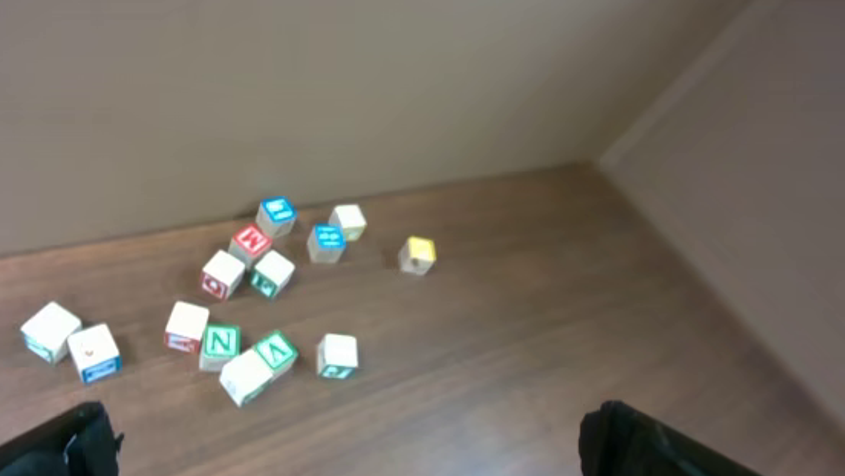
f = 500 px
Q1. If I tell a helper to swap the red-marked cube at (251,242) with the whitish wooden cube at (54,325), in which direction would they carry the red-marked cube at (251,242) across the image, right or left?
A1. Left

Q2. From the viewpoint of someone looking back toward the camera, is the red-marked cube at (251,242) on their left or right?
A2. Right

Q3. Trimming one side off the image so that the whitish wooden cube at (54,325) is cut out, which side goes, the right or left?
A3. Left

